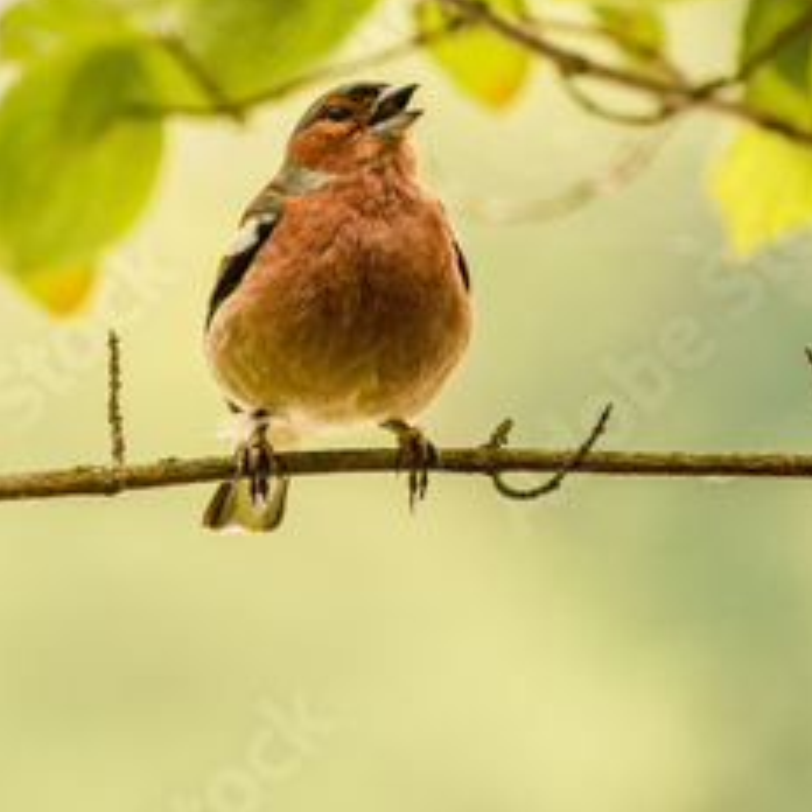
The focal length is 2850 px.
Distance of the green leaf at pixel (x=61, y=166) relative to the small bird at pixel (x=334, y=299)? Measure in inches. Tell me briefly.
Somewhere around 4.6 inches.
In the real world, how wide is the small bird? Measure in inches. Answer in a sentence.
I'd put it at 2.9 inches.
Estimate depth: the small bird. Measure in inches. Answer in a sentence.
I'd estimate 31.4 inches.
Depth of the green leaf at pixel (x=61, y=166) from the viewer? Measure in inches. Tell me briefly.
Looks like 27.9 inches.
